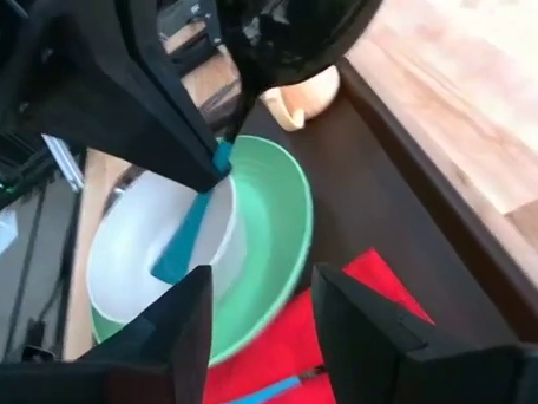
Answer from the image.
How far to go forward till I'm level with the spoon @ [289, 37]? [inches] About 0.5 in.
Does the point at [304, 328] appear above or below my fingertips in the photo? Below.
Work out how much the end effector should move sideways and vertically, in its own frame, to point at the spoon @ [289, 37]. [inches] Right by 0.3 in, up by 2.5 in.
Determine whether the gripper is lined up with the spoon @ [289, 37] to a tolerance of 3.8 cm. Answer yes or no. No.
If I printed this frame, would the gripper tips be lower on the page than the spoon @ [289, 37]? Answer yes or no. Yes.
